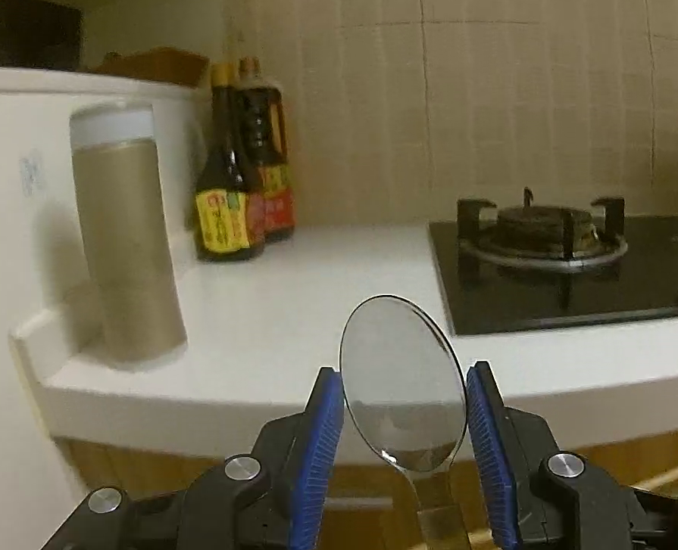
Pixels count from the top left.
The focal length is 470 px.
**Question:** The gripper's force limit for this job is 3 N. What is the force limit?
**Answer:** The gripper's force limit is 3 N.

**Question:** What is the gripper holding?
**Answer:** A clear, spoon-like utensil

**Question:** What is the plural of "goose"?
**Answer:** It's "geese".

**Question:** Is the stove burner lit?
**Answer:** No, it's off.

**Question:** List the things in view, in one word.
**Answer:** Bottles, canister, counter, stove, spoon, gripper, tiles

**Question:** Estimate the true distance between pixel column 257, row 396 and the white kitchen counter at column 286, row 340.
**Answer:** roughly 8.5 cm

